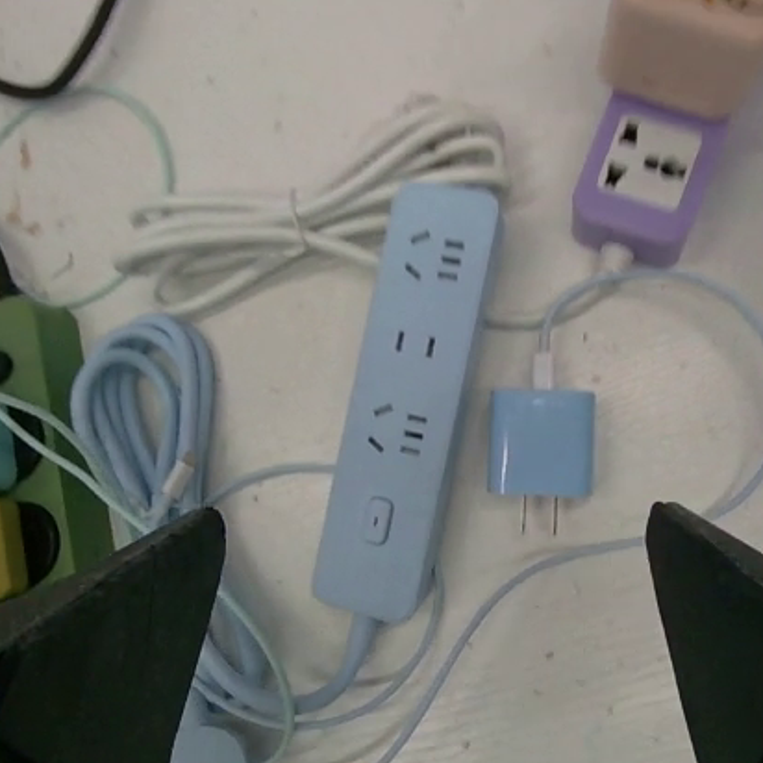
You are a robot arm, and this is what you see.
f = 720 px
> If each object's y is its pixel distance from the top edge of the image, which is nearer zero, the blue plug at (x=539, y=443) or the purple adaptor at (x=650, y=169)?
The purple adaptor
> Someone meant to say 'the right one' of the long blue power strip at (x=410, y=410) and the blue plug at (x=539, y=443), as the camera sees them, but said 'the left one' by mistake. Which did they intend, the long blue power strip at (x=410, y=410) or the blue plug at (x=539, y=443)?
The blue plug
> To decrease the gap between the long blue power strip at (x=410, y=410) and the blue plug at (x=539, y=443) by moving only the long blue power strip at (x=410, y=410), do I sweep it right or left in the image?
Right
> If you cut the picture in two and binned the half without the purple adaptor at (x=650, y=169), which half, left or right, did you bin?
Left
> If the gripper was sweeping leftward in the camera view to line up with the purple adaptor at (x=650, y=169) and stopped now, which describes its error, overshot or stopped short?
Overshot
